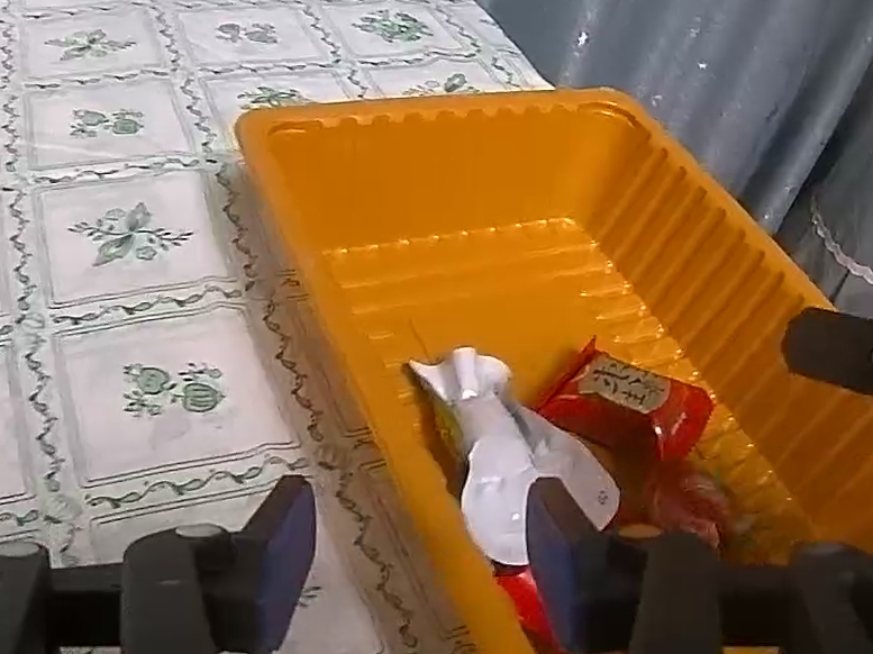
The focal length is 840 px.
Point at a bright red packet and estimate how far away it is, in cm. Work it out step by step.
Position in the image: (617, 403)
Edge pixels: (560, 376), (698, 438)
Size in pixels = √((698 - 560)² + (438 - 376)²) = 151 px
True size ≈ 6.1 cm
Depth = focal length · true size / size in pixels = 840 · 6.1 / 151 = 33.9 cm
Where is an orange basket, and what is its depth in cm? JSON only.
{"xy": [517, 226], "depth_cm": 42.8}
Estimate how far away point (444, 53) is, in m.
0.537
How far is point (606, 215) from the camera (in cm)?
43.0
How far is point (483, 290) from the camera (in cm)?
38.9
